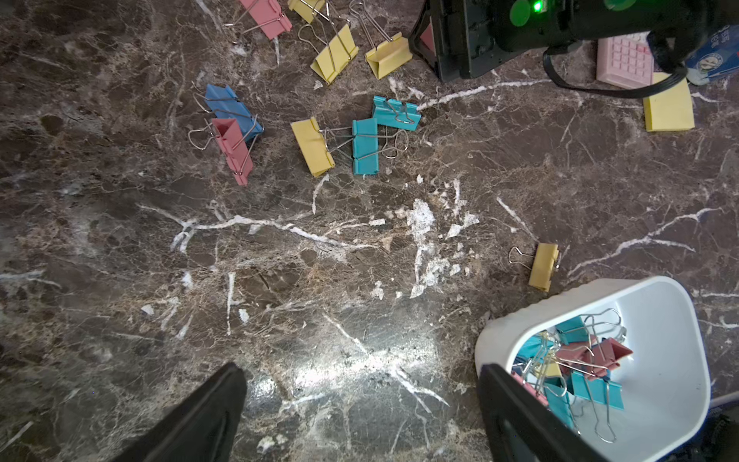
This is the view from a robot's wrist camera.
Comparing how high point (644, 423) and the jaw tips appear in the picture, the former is lower.
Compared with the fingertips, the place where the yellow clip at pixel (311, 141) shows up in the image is higher.
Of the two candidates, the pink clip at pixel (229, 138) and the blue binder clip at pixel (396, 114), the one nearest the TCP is the pink clip.
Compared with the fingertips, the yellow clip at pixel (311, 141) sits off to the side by 1.9 inches to the left.
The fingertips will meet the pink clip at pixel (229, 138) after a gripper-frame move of 4.3 inches to the left, 2.1 inches up and 6.4 inches forward.
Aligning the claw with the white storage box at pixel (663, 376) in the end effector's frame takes 14.2 inches to the right and 7.8 inches down.
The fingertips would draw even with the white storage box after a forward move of 5.5 inches.
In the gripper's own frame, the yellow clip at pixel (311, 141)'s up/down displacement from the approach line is 1.8 inches up.
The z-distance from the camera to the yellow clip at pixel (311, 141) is 10.0 inches.
